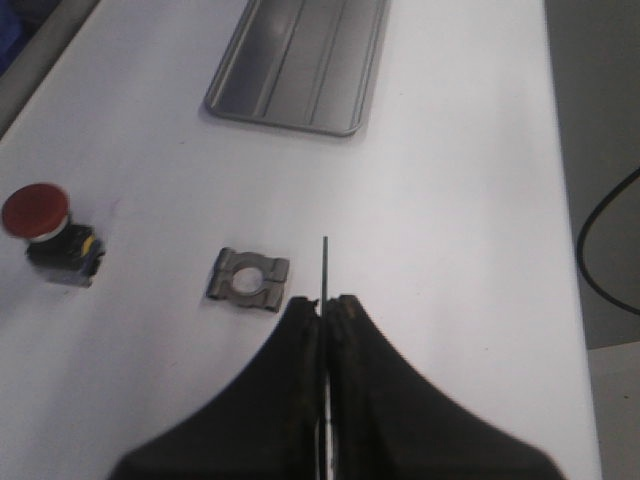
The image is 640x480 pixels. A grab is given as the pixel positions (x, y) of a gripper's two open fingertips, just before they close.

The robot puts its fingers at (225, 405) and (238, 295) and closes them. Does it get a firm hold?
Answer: No

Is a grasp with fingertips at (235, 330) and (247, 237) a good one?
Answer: Yes

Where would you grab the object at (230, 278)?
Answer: [[237, 323], [259, 244]]

